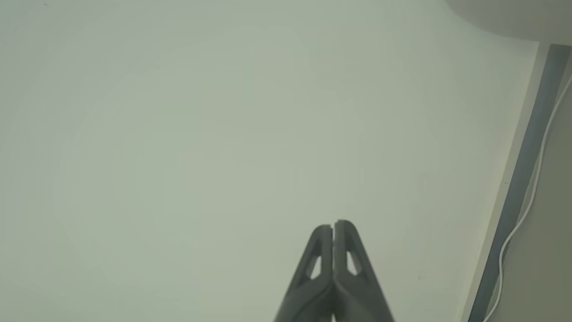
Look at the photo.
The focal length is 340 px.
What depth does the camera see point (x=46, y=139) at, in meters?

0.687

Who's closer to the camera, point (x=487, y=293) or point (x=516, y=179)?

point (x=516, y=179)

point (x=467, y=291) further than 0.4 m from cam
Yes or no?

Yes.

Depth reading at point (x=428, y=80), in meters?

0.636

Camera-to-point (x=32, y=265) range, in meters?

0.792

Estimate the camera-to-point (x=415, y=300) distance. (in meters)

0.827

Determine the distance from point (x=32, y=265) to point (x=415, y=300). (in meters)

0.906

